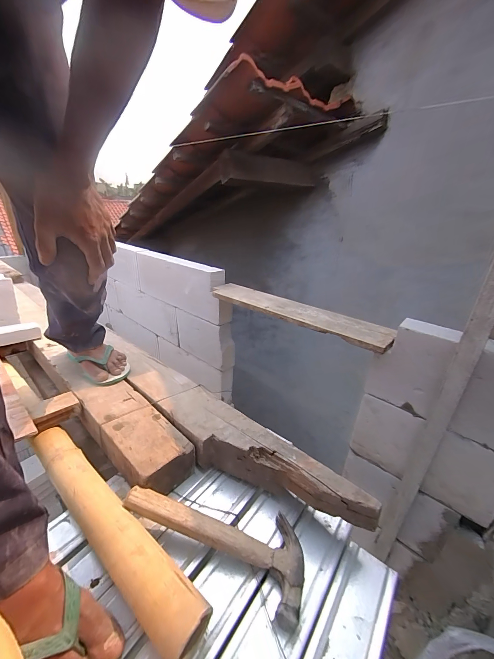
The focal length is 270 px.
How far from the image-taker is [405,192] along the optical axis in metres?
1.13

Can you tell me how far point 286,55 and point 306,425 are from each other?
1922 mm

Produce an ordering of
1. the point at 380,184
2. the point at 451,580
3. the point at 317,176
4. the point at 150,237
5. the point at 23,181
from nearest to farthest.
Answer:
the point at 23,181 → the point at 451,580 → the point at 380,184 → the point at 317,176 → the point at 150,237

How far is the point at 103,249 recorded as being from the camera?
0.45 m

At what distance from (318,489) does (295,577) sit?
117 mm

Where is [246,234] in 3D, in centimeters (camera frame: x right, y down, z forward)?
(-0.6, -63.1, 181.1)

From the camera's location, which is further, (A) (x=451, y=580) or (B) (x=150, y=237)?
(B) (x=150, y=237)

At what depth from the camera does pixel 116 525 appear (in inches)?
15.75

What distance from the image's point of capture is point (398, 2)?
1.03m

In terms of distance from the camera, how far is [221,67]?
1.21 m

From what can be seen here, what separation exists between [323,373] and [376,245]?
0.80 m

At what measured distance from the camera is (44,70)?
358 mm

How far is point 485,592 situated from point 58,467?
92.3cm

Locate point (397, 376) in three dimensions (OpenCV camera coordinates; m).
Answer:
(0.340, 0.107, 0.619)

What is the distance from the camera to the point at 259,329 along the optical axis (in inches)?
75.49

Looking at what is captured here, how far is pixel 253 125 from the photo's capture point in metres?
1.03

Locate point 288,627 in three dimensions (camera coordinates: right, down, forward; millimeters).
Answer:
(54, 388, 355)

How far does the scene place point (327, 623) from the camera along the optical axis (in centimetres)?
36.0

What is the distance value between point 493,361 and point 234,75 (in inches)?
46.07

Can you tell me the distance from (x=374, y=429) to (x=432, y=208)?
0.84 meters

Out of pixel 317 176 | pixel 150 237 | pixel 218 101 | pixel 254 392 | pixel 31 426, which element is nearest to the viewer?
pixel 31 426

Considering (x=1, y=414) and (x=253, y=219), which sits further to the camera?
(x=253, y=219)

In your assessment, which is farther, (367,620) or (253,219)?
(253,219)
